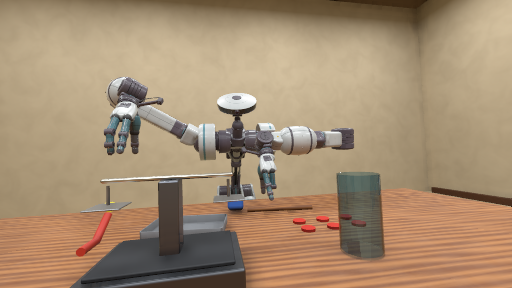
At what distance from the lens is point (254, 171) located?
426.5cm

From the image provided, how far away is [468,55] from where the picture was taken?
4.103m

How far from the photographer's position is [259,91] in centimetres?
436.2

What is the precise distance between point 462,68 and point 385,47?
1.478 meters

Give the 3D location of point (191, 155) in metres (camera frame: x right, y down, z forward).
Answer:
(-1.211, 0.216, 4.070)

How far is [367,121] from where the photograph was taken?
15.612 feet

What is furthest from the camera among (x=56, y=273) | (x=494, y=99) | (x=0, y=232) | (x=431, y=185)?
(x=431, y=185)

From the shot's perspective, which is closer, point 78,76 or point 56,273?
point 56,273

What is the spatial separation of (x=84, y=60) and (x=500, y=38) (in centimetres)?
713.8

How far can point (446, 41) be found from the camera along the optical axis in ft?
14.710

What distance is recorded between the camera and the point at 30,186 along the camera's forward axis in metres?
3.594

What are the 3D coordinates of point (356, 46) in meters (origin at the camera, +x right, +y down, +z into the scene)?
(2.225, -2.159, 4.801)

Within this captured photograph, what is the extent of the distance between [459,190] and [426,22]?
3.718m

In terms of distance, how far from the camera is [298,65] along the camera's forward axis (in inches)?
178.63

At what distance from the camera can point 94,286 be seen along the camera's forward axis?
0.316m

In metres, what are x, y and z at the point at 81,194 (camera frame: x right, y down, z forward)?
(-2.993, 0.866, 3.719)

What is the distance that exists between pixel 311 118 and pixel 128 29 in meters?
3.876

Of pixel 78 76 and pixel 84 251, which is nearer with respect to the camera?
pixel 84 251

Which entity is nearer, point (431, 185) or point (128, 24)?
point (128, 24)

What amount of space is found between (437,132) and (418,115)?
534 millimetres

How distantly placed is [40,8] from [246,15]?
3600 mm

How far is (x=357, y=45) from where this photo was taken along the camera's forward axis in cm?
480.7

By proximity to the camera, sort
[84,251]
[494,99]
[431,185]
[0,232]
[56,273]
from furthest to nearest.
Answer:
[431,185]
[494,99]
[0,232]
[56,273]
[84,251]
